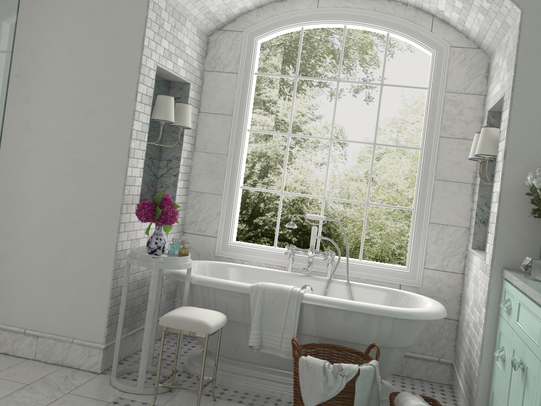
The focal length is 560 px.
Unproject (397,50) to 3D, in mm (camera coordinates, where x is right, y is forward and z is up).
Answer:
(2238, 9678, 2683)

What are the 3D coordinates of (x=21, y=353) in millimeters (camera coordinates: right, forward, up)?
(-1804, 4179, -1089)

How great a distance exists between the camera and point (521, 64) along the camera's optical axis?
11.1 ft

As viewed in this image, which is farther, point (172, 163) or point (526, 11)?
point (172, 163)

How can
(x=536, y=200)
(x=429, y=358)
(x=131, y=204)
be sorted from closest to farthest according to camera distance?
(x=536, y=200) → (x=131, y=204) → (x=429, y=358)

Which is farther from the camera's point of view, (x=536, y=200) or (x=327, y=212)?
(x=327, y=212)

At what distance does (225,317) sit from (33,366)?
145cm

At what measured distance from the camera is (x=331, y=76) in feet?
32.6

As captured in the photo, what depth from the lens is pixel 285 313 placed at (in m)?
3.79

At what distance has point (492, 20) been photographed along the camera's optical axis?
3.88 m

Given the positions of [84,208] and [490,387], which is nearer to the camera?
[490,387]

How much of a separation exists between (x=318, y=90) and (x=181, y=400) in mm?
7219

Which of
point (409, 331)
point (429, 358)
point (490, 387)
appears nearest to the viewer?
point (490, 387)

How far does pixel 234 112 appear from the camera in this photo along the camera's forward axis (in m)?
5.05

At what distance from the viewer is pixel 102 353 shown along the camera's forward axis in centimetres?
403

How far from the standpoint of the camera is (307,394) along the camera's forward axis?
10.7 ft

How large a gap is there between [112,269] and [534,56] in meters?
3.14

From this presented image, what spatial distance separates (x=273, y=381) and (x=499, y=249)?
5.95ft

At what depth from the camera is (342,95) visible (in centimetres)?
990

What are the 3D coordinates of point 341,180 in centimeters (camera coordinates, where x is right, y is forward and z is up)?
(127, 993, 41)

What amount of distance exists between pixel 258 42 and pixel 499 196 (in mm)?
2639

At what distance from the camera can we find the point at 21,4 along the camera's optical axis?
4.16 meters

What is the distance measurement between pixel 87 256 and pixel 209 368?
1196 millimetres
